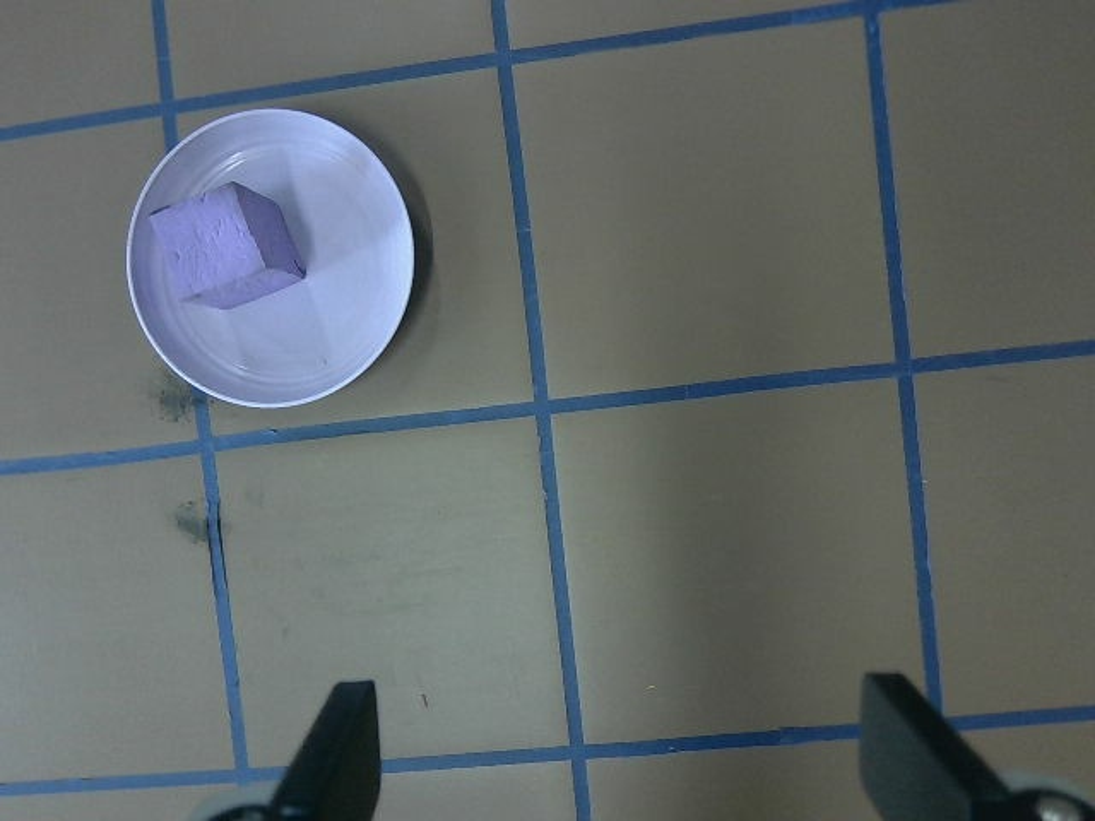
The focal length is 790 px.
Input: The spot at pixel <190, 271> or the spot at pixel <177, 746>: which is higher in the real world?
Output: The spot at pixel <190, 271>.
